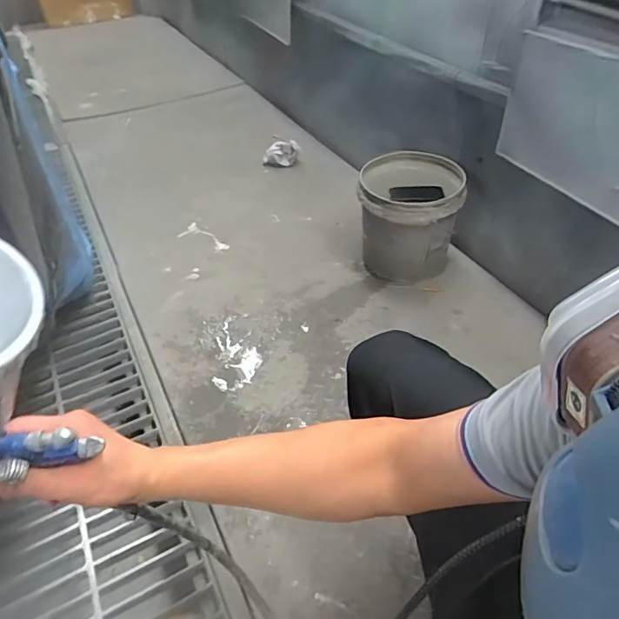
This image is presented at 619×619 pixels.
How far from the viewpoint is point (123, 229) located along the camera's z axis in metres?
1.559

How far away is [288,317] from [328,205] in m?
0.538

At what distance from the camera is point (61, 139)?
2.233m

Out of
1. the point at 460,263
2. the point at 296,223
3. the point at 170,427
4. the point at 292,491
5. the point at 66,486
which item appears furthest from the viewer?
the point at 296,223

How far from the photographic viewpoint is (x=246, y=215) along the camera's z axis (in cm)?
165.1

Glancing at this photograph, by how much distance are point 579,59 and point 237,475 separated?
3.323 feet

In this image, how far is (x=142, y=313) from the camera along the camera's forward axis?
1.341m

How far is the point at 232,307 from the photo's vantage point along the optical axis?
129.9cm

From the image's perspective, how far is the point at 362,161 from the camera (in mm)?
1990

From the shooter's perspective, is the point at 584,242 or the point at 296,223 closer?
the point at 584,242

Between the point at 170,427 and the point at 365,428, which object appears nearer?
the point at 365,428

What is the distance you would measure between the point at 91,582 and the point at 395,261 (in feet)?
3.194

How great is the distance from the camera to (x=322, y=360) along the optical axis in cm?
115.8

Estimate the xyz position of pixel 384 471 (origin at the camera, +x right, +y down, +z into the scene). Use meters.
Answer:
(0.067, 0.145, 0.435)

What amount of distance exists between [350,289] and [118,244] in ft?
2.453

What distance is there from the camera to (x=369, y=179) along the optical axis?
4.491 feet

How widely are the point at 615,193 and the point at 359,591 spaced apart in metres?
0.895

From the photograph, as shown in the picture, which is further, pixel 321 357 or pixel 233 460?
pixel 321 357

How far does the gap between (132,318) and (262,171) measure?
2.816ft

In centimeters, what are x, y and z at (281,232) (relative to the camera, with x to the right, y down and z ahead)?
(-9.5, -25.8, 163.6)

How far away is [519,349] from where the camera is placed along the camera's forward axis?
113.5cm

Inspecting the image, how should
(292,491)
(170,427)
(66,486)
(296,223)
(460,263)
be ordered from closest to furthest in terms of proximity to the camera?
(66,486)
(292,491)
(170,427)
(460,263)
(296,223)

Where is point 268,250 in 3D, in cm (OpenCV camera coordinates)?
(-13.6, -19.3, 160.5)
